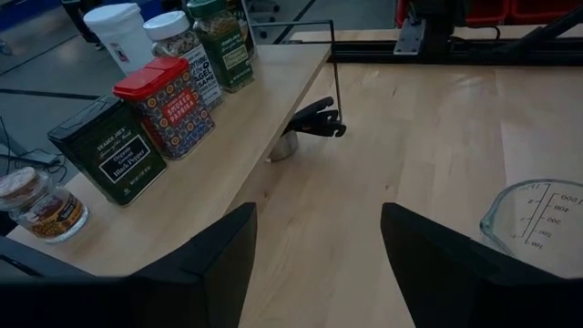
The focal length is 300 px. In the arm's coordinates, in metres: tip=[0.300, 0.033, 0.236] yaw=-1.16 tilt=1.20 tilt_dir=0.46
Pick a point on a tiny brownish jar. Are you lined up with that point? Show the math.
Tiny brownish jar: at (38, 202)
Going straight down, the gripper lands: below the picture
Error right in the picture: about -0.226 m
Error up in the picture: about 0.087 m
Picture right, in the arm's axes = (cos(yaw), sin(yaw)) = (cos(-1.16), sin(-1.16)) = (0.399, -0.917)
Picture up, in the arm's axes = (-sin(yaw), cos(yaw)) = (0.917, 0.399)
Move = error right * picture right + error up * picture up = -0.226 * (0.399, -0.917) + 0.087 * (0.917, 0.399) = (-0.010, 0.242) m
Target = tip + move = (0.300, 0.033) + (-0.010, 0.242) = (0.290, 0.275) m
Distance to move = sqrt((-0.010)^2 + 0.242^2) = 0.242 m
Lined up (within 0.02 m)? 0.242 >= 0.02, so no
